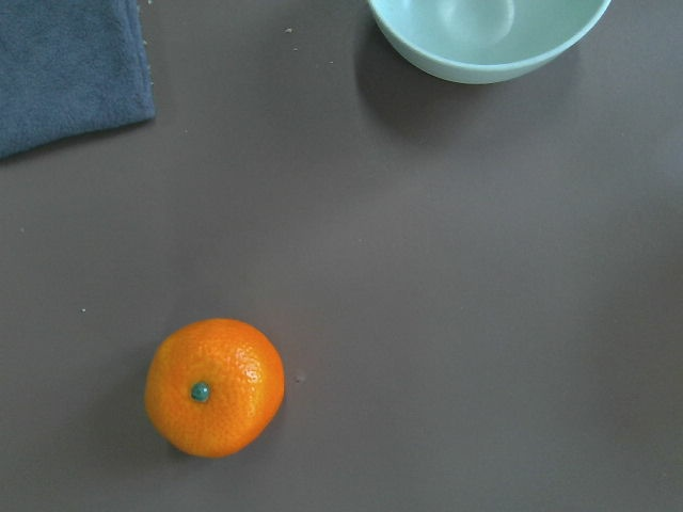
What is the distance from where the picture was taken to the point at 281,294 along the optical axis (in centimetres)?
29.9

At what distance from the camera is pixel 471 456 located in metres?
0.280

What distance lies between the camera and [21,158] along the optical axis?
32.5 centimetres

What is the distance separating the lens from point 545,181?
11.53 inches

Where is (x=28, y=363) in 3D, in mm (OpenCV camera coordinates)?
(-197, 68, 308)

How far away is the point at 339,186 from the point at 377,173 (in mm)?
24

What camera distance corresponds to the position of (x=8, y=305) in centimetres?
31.4

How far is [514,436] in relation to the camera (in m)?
0.279

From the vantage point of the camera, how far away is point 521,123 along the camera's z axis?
0.977 ft

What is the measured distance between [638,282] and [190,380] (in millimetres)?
252

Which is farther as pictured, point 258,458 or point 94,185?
point 94,185

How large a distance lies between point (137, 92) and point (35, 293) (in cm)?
14.3

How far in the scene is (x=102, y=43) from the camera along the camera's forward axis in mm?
315

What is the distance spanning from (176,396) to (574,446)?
0.217 meters

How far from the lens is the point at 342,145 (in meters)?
0.306

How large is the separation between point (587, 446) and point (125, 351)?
27.6cm

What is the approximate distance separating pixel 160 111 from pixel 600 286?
0.291 meters

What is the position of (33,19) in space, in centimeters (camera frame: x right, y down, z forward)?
(-20.4, -15.5, 32.3)

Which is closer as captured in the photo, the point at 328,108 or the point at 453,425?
the point at 453,425

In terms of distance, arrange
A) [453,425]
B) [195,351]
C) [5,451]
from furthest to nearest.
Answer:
[5,451], [453,425], [195,351]

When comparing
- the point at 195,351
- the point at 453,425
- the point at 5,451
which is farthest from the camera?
the point at 5,451

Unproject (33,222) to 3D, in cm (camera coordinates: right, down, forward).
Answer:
(-20.0, -2.1, 31.9)
